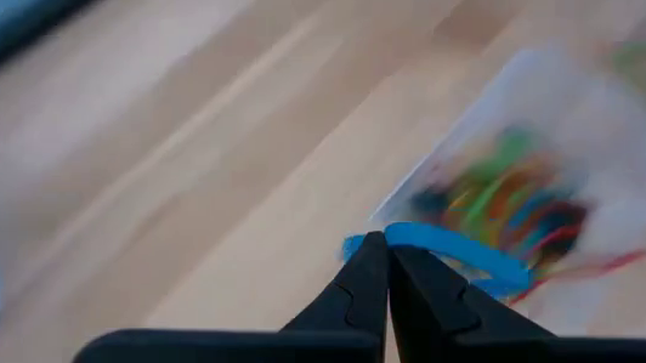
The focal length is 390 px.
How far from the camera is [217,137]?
324 millimetres

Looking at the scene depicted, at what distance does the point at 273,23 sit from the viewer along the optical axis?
0.360m

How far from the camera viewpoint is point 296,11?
1.196ft

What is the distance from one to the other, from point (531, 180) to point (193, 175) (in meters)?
0.275

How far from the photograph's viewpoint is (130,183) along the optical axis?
31.0 cm

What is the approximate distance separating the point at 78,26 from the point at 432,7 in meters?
0.323

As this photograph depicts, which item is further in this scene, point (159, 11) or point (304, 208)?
point (159, 11)

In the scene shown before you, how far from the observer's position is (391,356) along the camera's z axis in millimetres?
276

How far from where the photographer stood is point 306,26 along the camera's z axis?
1.182 feet

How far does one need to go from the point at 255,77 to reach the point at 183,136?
0.259 feet

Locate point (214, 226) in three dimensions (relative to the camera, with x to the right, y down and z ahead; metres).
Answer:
(-0.082, 0.034, 0.302)

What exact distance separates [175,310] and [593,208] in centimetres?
33.6

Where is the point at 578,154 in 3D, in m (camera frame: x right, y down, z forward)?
(0.220, -0.023, 0.328)

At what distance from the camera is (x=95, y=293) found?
28.5 cm

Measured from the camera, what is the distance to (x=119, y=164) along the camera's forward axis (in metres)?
0.315

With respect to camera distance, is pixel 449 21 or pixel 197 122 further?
pixel 449 21

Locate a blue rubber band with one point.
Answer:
(455, 254)

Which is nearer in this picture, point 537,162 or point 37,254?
point 37,254
